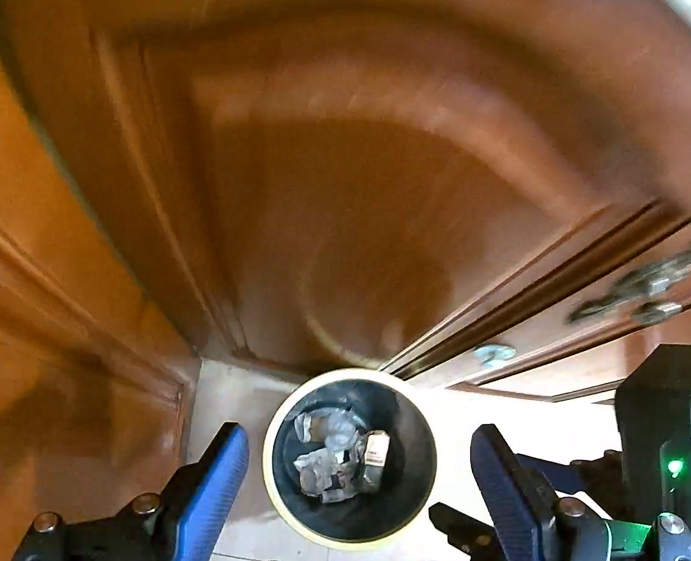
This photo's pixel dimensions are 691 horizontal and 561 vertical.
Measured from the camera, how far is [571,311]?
243mm

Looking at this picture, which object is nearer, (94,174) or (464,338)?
(94,174)

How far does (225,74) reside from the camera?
0.12 meters

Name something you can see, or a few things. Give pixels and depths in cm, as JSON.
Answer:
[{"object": "wooden cabinet doors", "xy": [332, 164], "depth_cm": 16.6}, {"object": "trash bin", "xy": [351, 522], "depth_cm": 46.5}, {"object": "tiled floor", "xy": [234, 396], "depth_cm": 63.7}]

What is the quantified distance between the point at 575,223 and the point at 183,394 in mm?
563

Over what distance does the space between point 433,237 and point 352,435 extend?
499 millimetres

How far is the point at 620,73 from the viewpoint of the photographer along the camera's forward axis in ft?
0.28

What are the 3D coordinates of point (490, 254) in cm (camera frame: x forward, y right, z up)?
(21.1, 8.5, 1.7)

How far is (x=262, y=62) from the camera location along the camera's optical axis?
11.7 centimetres

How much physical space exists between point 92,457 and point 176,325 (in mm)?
248

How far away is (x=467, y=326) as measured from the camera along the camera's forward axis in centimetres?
32.4

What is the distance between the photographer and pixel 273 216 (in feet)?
0.70

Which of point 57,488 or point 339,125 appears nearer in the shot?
point 339,125

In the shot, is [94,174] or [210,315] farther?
[210,315]

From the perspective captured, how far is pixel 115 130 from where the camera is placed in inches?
5.85

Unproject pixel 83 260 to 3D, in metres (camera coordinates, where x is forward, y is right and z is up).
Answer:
(0.216, -0.181, 0.021)

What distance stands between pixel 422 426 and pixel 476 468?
41.3cm

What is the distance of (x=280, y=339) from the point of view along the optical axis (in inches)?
18.23
